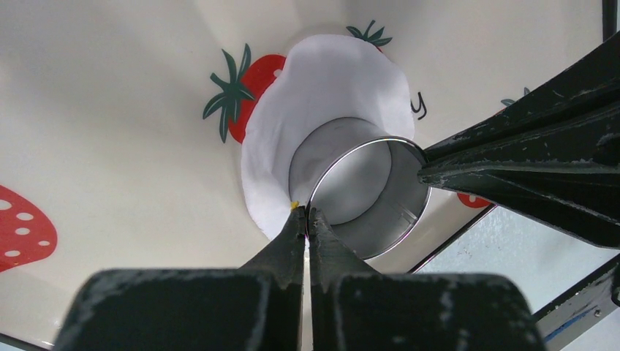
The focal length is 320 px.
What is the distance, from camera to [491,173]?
124mm

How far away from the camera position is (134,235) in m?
0.155

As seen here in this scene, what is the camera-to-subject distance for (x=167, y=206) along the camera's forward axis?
154mm

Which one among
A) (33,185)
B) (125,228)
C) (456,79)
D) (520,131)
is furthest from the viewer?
(456,79)

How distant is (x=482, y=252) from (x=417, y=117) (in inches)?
6.45

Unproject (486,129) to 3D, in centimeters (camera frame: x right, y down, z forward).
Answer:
(6.6, -1.8, 11.9)

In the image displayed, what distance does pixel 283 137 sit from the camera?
0.508 ft

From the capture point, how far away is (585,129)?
89mm

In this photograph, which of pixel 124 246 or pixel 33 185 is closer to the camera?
pixel 33 185

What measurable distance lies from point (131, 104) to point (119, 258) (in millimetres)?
80

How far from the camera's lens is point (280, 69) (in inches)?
5.71

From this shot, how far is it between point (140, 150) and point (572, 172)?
160 mm

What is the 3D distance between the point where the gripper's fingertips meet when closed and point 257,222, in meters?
0.036

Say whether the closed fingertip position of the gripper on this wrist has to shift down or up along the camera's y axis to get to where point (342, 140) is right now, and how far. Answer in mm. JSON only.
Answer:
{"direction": "up", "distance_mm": 36}

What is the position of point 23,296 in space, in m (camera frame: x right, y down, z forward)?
(-0.138, 0.058, 0.149)

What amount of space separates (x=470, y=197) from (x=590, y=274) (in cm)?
29.6

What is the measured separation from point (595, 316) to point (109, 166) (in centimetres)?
60.5

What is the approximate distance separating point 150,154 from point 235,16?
0.232ft

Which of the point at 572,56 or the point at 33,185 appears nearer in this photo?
the point at 33,185

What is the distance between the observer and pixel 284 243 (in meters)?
0.098

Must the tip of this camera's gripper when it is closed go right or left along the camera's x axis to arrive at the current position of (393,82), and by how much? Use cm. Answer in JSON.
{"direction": "right", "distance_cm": 4.5}

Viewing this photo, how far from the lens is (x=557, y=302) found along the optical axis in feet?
1.261

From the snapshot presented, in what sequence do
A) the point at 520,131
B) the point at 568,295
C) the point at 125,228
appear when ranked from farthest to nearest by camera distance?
the point at 568,295
the point at 125,228
the point at 520,131

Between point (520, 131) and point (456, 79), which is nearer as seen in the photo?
point (520, 131)

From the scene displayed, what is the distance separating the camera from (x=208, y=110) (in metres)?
0.142

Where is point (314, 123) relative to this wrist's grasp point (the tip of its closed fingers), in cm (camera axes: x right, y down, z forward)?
(0.3, -4.6, 1.1)

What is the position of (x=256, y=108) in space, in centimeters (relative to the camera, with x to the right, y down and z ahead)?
(-2.6, -3.2, 14.8)
